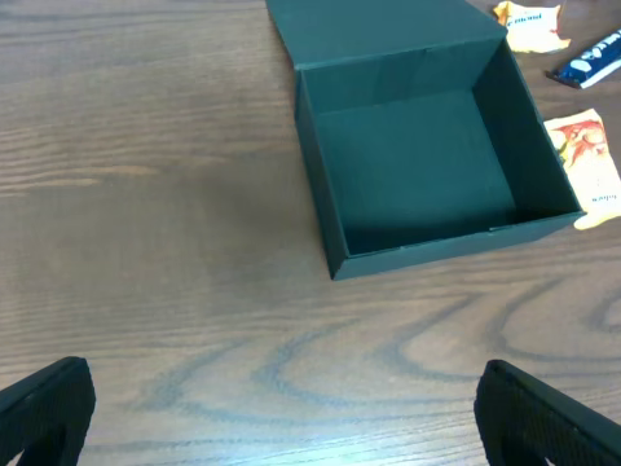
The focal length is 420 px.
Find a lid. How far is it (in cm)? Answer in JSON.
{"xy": [334, 31], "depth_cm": 41.1}
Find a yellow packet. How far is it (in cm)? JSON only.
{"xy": [607, 201], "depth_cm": 38.7}
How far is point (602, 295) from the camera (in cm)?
38.9
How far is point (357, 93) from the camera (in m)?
0.421
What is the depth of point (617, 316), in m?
0.383
